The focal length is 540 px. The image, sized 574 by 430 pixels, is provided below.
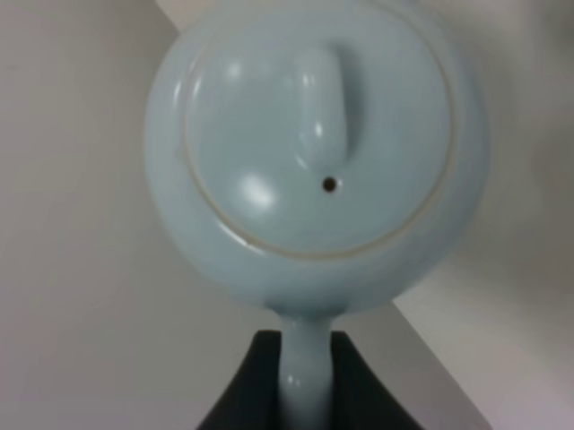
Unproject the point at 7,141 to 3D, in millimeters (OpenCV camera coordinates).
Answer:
(-170, -46, 328)

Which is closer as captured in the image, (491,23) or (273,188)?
(273,188)

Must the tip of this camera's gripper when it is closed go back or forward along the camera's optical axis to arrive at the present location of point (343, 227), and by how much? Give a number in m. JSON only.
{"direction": "back", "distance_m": 0.030}

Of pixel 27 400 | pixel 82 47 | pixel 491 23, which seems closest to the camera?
pixel 491 23

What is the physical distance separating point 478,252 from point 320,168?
152 mm

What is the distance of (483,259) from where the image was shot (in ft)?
0.74

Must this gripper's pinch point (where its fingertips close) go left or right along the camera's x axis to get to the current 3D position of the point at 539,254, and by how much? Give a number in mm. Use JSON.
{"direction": "right", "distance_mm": 87}

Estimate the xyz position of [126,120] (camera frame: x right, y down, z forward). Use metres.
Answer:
(-0.106, -0.063, 0.352)

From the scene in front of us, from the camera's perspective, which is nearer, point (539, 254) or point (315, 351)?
point (315, 351)

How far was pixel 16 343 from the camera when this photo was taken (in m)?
0.28

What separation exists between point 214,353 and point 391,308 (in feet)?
0.34

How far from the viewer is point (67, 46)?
1.195ft

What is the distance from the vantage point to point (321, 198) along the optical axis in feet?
0.31

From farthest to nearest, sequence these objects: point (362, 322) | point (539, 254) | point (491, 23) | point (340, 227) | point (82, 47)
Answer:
point (82, 47) → point (362, 322) → point (539, 254) → point (491, 23) → point (340, 227)

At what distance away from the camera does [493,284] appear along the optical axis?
228 mm

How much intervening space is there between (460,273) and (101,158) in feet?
0.73

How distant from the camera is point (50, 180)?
1.066 ft

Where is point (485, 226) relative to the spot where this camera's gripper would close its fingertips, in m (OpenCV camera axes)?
(0.072, -0.027, 0.090)

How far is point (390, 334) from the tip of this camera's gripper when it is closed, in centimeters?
20.0

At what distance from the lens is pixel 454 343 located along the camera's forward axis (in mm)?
275

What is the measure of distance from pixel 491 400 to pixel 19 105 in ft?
1.05

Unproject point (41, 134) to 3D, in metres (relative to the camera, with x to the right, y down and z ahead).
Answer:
(-0.153, -0.051, 0.335)

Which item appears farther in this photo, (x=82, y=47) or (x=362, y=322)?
(x=82, y=47)

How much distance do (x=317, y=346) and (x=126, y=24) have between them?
34.5cm

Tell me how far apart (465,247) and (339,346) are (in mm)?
135

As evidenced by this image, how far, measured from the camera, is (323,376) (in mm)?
97

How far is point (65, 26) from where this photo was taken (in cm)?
37.0
